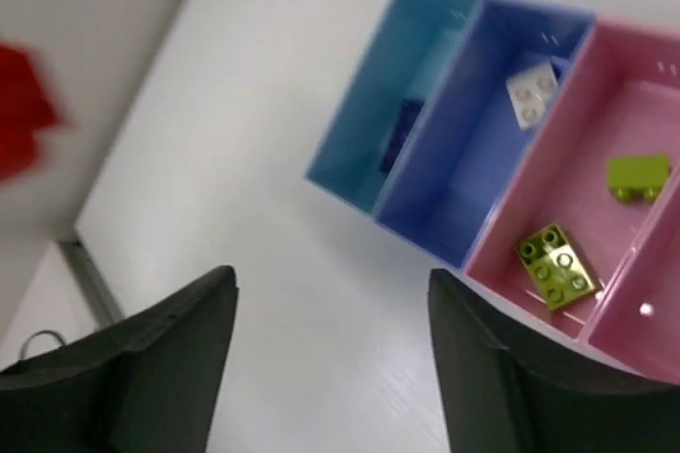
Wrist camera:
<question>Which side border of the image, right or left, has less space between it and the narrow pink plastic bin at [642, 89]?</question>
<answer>Right</answer>
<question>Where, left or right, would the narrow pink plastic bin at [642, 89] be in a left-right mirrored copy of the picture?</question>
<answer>Left</answer>
